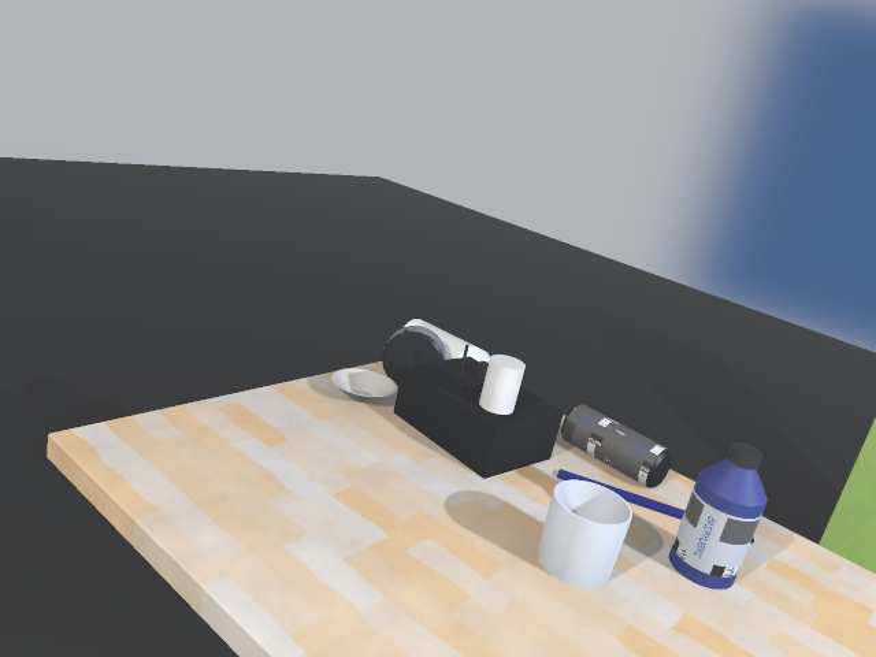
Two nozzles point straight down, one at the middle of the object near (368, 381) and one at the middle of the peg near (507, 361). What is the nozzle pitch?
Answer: 18.5 cm
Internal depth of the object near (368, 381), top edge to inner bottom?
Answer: 2.0 cm
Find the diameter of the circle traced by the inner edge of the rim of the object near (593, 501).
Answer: 7.1 cm
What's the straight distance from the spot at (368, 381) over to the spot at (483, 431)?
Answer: 22.1 cm
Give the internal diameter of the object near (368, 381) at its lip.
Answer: 8.0 cm
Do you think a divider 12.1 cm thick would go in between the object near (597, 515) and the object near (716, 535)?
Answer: nope
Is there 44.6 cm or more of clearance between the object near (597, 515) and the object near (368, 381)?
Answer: nope
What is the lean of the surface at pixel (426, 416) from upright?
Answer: 0 degrees
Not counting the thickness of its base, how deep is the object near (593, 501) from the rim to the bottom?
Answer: 6.2 cm
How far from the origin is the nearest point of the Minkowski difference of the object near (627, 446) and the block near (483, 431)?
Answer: 4.2 cm
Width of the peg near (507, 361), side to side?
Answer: 4.1 cm
